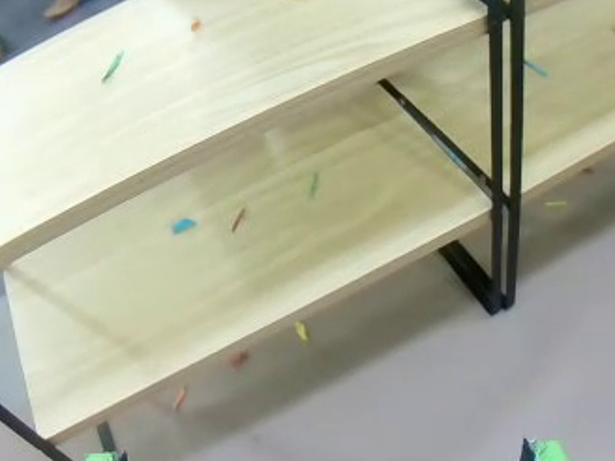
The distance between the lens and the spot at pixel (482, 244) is 694 millimeters.
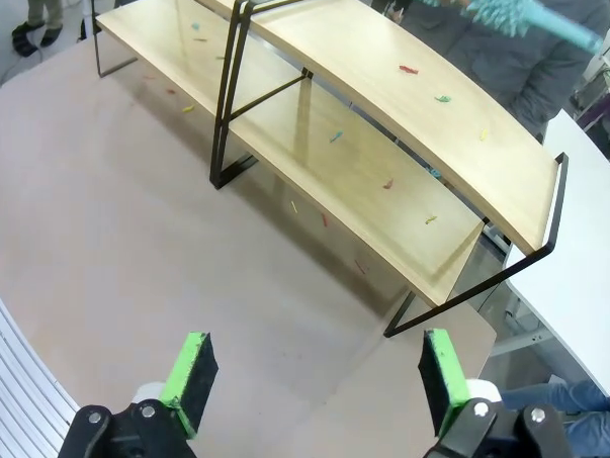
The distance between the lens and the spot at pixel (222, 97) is 461 millimeters.
